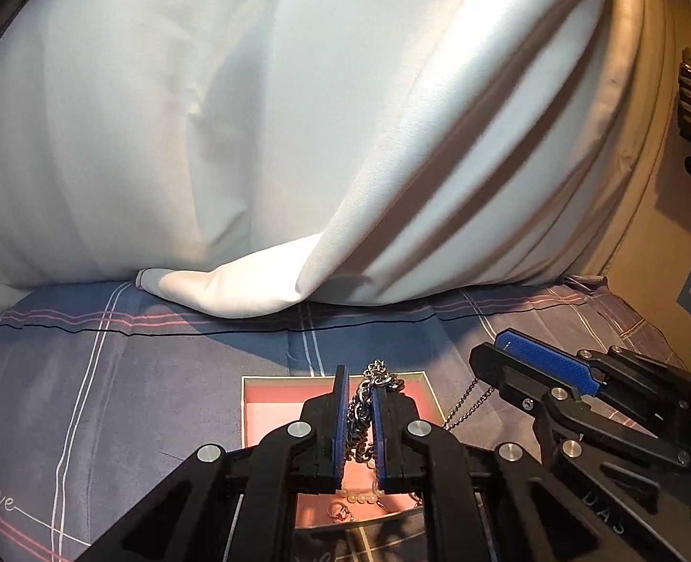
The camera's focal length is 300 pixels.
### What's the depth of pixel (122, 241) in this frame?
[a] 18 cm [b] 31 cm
b

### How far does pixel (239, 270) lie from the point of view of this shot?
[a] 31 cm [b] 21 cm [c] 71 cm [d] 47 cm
a

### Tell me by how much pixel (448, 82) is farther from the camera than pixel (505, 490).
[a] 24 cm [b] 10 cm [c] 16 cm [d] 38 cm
b

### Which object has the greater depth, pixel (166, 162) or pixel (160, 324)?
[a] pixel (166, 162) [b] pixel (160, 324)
b

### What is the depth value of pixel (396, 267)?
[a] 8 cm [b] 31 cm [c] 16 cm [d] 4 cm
b

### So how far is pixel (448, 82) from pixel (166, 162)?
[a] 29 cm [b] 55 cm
a

